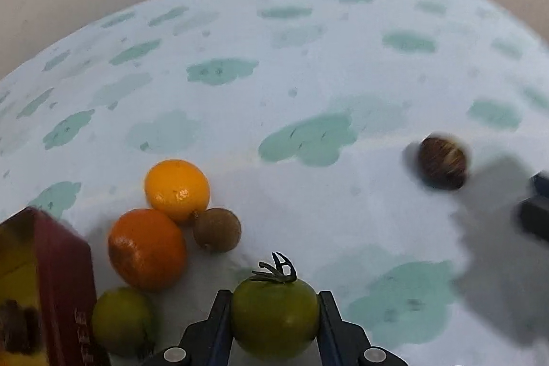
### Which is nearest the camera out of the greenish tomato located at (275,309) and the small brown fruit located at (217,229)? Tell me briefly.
Looks like the greenish tomato.

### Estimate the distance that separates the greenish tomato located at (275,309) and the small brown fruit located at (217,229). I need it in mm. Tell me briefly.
60 mm or so.

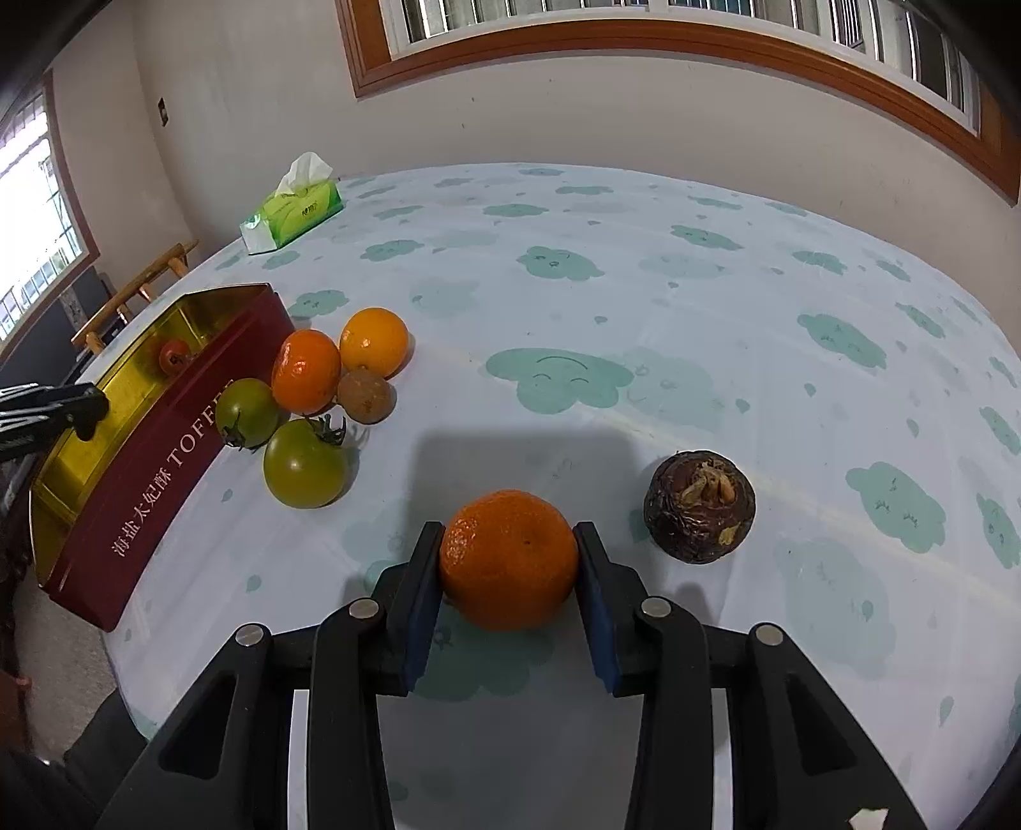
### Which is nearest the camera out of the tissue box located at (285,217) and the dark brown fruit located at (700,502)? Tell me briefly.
Looks like the dark brown fruit.

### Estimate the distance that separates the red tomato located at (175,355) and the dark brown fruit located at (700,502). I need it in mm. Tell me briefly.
363 mm or so.

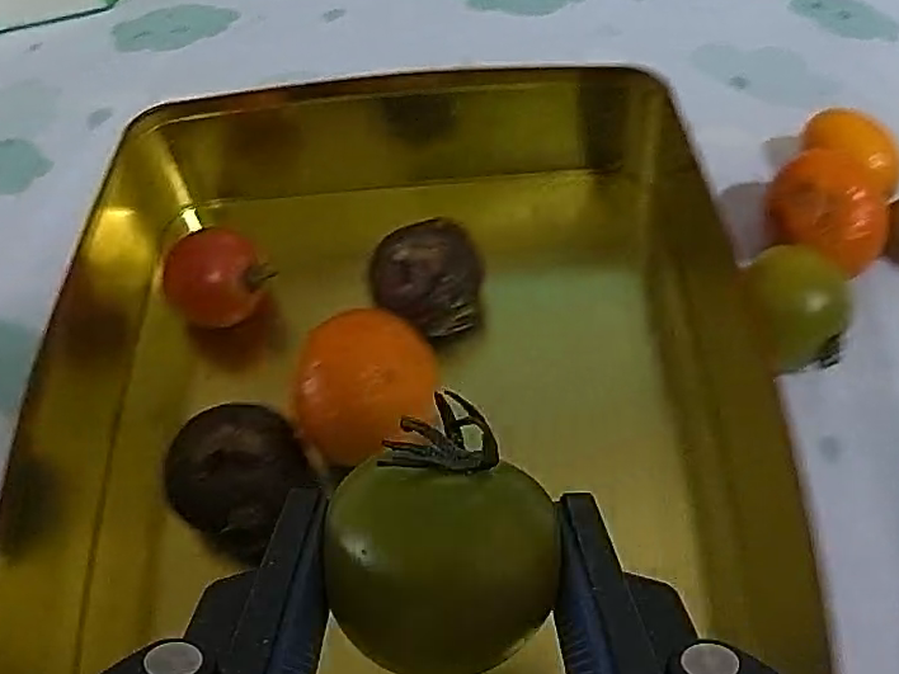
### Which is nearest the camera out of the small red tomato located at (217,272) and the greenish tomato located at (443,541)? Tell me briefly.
Looks like the greenish tomato.

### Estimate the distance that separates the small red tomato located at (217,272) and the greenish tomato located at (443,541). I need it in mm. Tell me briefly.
146 mm or so.

